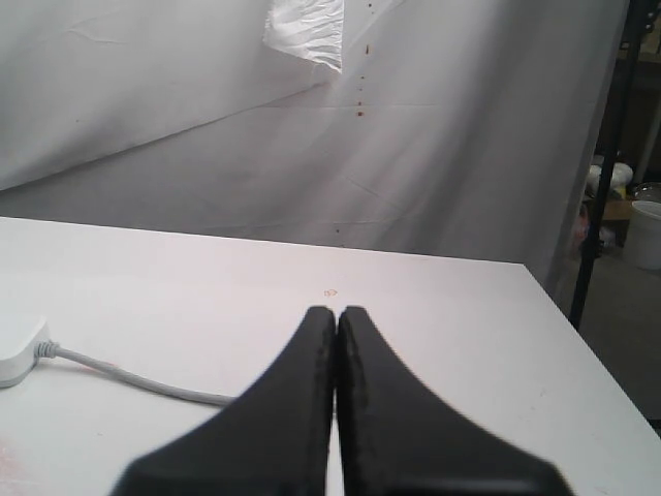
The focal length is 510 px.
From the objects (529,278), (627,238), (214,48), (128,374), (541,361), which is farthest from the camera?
(627,238)

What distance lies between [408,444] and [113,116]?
40.08 inches

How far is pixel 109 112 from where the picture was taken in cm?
95.6

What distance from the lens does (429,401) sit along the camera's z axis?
76 millimetres

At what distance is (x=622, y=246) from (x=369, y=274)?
1523mm

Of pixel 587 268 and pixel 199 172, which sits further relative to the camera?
pixel 587 268

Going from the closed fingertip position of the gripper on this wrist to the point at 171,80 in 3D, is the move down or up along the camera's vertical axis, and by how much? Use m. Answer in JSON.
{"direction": "up", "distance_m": 0.310}

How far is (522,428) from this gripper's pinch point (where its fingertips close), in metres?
0.360

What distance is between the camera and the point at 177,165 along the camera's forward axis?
1007 millimetres

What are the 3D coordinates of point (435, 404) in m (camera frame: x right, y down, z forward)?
(0.015, 0.026, 0.076)

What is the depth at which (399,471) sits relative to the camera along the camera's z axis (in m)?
0.053

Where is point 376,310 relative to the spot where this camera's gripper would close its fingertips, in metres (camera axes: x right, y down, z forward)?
(0.050, 0.057, 0.449)

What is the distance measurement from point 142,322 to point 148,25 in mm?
628

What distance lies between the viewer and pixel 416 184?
108.0cm

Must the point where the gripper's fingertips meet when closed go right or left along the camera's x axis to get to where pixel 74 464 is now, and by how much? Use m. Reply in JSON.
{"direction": "left", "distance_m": 0.172}

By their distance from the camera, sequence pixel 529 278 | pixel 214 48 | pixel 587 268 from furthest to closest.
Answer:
pixel 587 268, pixel 214 48, pixel 529 278

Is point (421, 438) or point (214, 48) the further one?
point (214, 48)

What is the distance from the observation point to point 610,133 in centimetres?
113.7

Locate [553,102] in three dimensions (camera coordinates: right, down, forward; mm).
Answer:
(454, -258, 1046)

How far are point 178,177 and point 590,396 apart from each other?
81.1 cm

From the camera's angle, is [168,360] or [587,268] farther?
[587,268]

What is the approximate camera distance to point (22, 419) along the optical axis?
0.373m

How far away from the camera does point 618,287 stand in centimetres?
177.3

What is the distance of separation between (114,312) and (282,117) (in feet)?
1.911

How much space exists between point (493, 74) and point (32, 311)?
888 mm

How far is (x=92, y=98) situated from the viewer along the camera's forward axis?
3.099ft

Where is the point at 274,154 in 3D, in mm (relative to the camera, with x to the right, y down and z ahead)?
(-113, -150, 1020)
